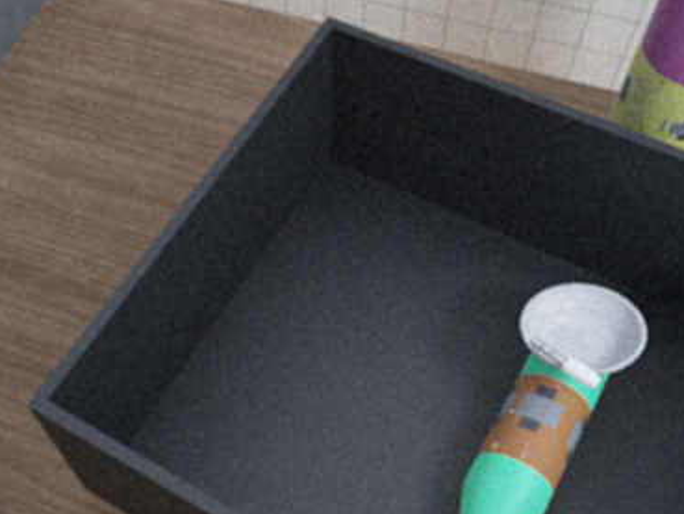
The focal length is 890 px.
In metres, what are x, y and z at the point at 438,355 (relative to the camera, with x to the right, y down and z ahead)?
(0.082, 0.084, 0.771)

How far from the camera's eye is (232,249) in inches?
29.49

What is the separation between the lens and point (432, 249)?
2.724 feet

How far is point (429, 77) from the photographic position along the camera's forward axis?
2.414 ft

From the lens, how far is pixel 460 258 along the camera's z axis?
82.6cm

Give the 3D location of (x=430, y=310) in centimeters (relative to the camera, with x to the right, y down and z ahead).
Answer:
(7.7, 4.8, 79.5)

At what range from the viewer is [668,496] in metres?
0.710

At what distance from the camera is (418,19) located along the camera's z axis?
1085mm

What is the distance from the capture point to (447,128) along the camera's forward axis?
771 mm

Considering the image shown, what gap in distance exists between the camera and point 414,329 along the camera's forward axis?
78.5 centimetres

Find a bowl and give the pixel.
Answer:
[584,327]
